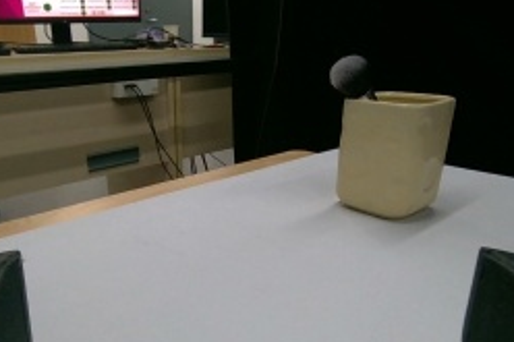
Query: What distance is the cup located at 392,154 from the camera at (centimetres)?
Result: 40.4
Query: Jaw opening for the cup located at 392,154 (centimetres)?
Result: 9.5
